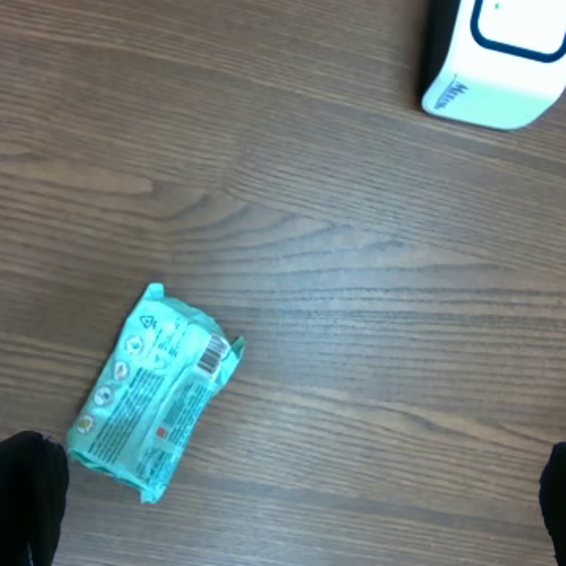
the teal packet left-right relation to gripper = left
camera range to the teal packet (cm) = 33
